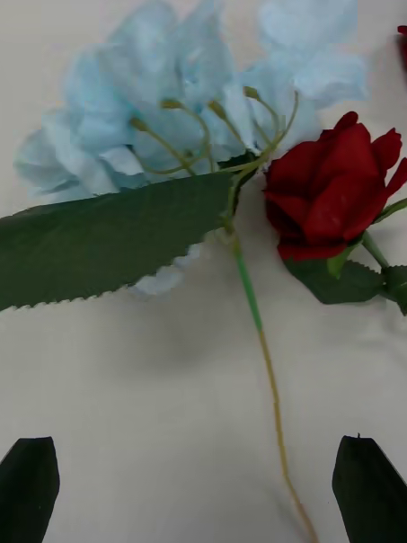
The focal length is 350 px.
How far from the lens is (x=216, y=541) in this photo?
217 mm

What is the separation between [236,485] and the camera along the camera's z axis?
0.731ft

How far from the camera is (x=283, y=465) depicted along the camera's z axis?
0.23m

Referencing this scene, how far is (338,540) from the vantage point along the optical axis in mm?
230

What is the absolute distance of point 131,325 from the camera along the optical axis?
0.22 metres

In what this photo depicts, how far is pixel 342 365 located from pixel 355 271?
0.227ft

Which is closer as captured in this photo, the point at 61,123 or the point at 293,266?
the point at 61,123

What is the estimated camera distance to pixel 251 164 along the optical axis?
158 millimetres

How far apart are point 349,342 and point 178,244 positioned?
177 millimetres

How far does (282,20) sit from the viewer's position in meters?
0.14

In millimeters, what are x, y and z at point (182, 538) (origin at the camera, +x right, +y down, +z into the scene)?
(-13, 165, 214)

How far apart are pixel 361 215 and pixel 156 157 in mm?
111

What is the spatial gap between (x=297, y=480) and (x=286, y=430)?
0.110ft

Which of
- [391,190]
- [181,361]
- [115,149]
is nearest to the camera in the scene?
[115,149]

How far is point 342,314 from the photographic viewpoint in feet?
0.81

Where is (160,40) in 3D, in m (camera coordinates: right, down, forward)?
(-0.016, -0.085, 0.128)

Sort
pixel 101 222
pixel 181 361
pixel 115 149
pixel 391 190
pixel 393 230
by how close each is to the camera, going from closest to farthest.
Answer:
pixel 101 222 < pixel 115 149 < pixel 391 190 < pixel 181 361 < pixel 393 230

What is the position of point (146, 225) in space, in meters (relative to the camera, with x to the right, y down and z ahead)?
(-0.020, -0.016, 0.122)

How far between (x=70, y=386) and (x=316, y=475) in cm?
17.0

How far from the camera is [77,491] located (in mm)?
208

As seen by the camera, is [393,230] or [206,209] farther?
[393,230]

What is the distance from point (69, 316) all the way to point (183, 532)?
15.1cm

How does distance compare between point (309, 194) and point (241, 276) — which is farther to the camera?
point (241, 276)
